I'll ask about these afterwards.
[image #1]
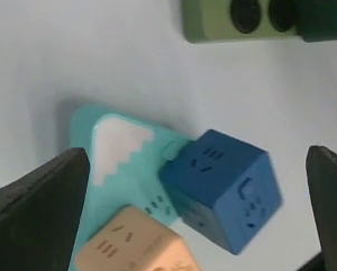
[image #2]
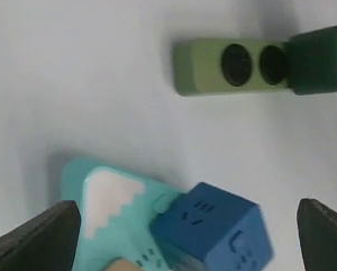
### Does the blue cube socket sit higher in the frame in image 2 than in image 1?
no

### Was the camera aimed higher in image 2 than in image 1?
yes

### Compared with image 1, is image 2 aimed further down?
no

